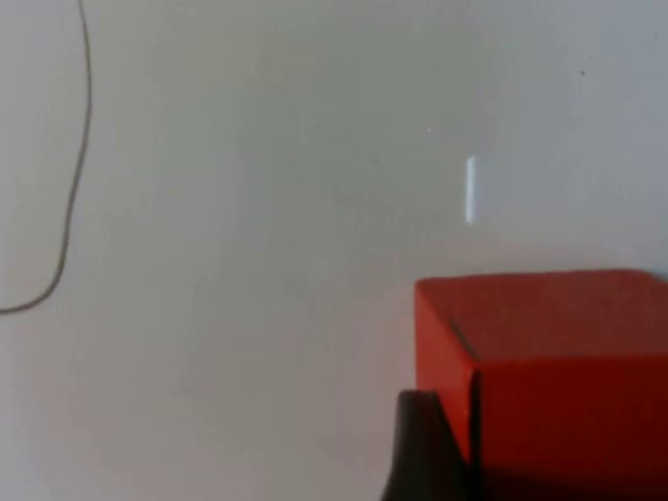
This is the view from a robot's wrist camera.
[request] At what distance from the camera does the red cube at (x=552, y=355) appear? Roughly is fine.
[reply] about 95 mm
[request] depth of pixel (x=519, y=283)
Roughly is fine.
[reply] about 137 mm
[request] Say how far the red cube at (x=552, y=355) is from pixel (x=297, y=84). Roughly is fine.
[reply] about 76 mm
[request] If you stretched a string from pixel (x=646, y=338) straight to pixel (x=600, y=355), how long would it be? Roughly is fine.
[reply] about 11 mm
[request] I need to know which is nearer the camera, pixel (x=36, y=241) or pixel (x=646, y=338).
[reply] pixel (x=646, y=338)
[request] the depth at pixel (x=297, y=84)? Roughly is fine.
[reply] about 134 mm
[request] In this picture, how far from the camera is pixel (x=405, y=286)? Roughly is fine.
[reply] about 143 mm
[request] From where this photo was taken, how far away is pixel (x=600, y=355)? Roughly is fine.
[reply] about 94 mm
